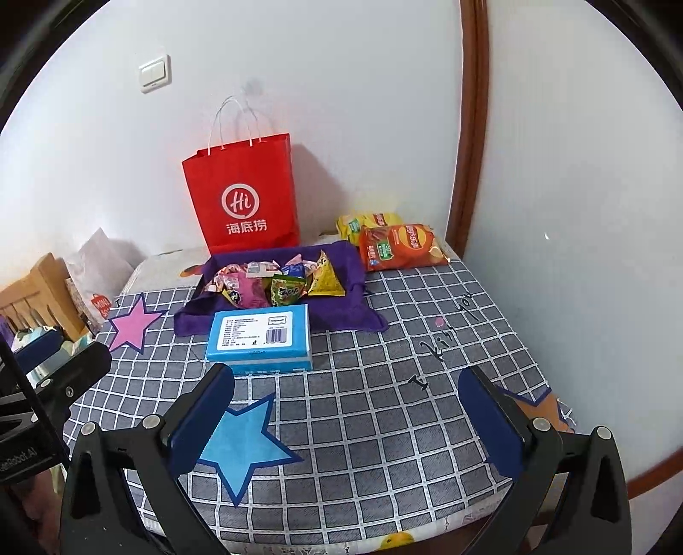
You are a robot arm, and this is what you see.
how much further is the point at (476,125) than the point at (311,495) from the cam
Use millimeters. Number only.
291
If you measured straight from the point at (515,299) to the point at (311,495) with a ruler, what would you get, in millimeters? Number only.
608
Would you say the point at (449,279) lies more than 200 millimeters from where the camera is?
Yes.
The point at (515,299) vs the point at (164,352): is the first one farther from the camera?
Yes.
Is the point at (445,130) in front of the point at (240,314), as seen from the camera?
No.
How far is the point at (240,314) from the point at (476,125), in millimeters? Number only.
706
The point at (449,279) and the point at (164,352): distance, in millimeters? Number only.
589
